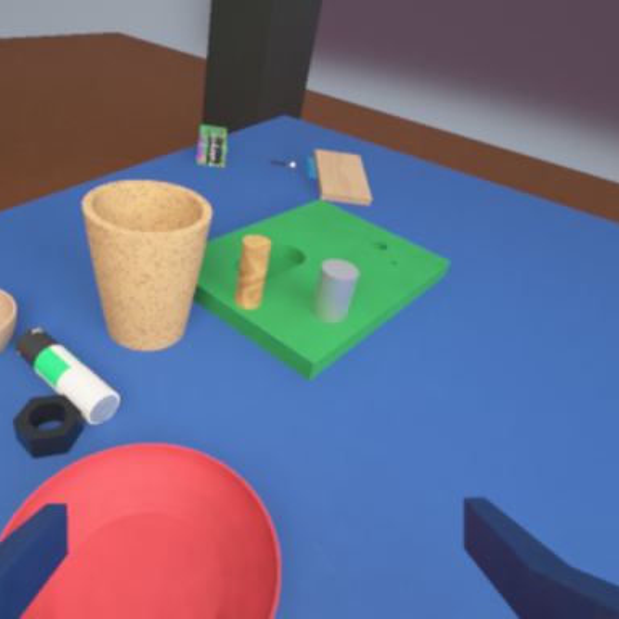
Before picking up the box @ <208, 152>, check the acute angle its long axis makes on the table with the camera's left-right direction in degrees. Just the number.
82
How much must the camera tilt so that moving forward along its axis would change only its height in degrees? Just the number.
55
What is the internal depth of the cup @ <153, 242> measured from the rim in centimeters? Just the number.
8
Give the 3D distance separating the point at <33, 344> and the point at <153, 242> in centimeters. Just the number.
9
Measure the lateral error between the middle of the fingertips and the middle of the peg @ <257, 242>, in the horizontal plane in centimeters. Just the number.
21
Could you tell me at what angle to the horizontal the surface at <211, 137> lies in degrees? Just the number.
1
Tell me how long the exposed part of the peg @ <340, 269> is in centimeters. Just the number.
3
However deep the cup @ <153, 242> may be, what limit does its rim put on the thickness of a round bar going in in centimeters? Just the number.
6
